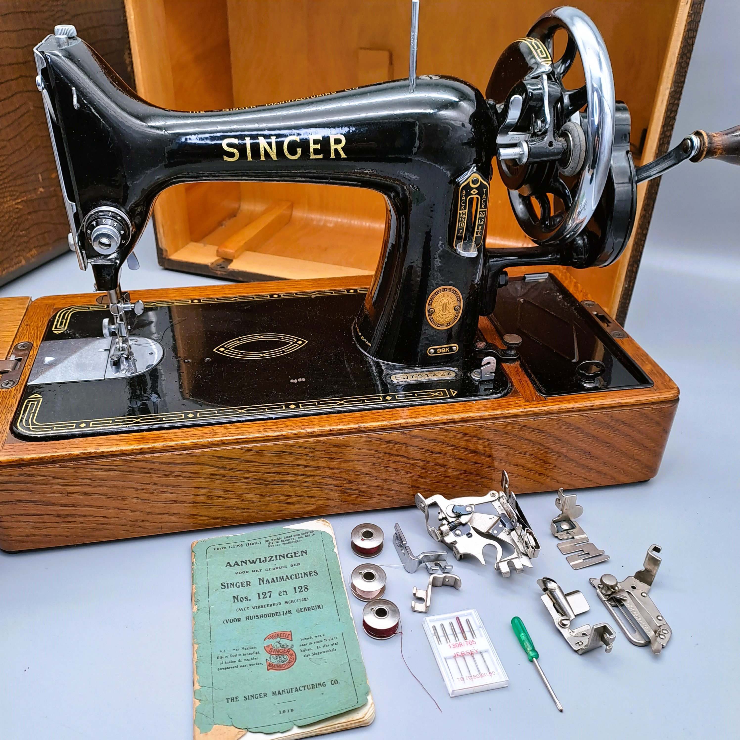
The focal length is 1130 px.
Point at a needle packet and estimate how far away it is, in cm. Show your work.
Pixel: (464, 653)
Edge pixels: (439, 615), (488, 690)
Span in pixels = √((488 − 439)² + (690 − 615)²) = 90 px
Real span ≈ 5.0 cm
Depth = focal length × real span ÷ span in pixels = 1130 × 5.0 ÷ 90 = 62.8 cm
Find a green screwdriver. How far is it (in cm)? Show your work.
Pixel: (532, 654)
Edge pixels: (513, 618), (561, 711)
Span in pixels = √((561 − 513)² + (711 − 618)²) = 105 px
Real span ≈ 5.9 cm
Depth = focal length × real span ÷ span in pixels = 1130 × 5.9 ÷ 105 = 63.5 cm
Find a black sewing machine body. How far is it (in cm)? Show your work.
Pixel: (413, 261)
Edge pixels: (50, 323), (635, 194)
Span in pixels = √((635 − 50)² + (323 − 194)²) = 599 px
Real span ≈ 36.7 cm
Depth = focal length × real span ÷ span in pixels = 1130 × 36.7 ÷ 599 = 69.2 cm
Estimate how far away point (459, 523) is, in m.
0.695
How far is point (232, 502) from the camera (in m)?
0.699
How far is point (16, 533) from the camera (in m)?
0.677
